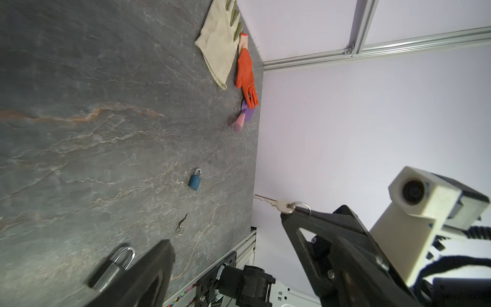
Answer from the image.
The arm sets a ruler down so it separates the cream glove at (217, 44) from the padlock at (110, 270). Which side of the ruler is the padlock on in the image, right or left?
Left

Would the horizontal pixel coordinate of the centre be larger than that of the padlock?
Yes

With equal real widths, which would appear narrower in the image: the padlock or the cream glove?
The cream glove

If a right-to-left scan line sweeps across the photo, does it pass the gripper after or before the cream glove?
Before

